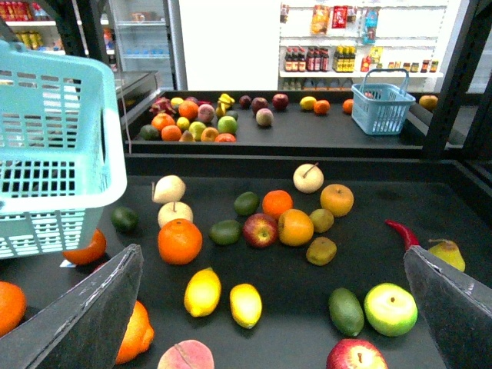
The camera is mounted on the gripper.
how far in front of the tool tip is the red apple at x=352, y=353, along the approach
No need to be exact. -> About 7 inches.
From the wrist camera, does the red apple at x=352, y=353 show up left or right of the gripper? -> Right.
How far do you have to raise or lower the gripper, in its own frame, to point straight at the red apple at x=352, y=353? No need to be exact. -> Down by 14 inches.
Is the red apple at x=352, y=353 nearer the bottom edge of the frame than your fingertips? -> Yes.
